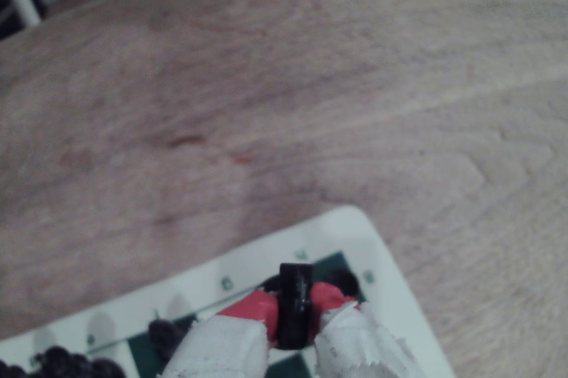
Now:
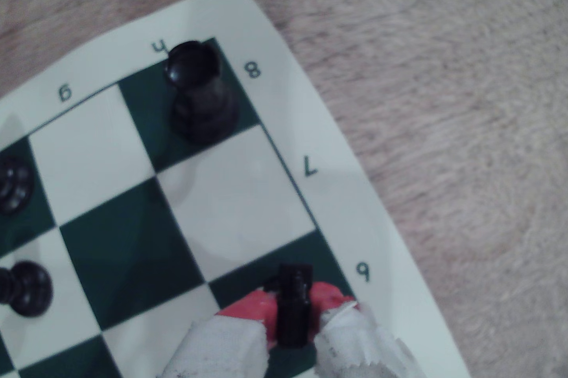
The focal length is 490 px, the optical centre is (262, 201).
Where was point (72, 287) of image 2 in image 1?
out of view
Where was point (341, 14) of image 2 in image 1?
[429, 230]
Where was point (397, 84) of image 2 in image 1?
[465, 283]
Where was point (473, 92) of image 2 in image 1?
[515, 282]
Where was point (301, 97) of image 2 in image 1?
[401, 297]
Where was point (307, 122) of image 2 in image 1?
[405, 314]
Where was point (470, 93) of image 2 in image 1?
[513, 284]
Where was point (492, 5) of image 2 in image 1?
[535, 207]
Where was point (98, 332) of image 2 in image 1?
out of view
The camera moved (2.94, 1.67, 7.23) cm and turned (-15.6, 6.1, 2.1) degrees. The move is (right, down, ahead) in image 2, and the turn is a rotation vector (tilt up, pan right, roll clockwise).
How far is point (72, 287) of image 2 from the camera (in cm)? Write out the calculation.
In image 1: out of view, so can't triangulate
Depth ≈ 14.3 cm
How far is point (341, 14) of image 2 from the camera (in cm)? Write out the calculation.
In image 1: (429, 230)
Lens distortion: too large to triangulate
Depth ≈ 16.5 cm
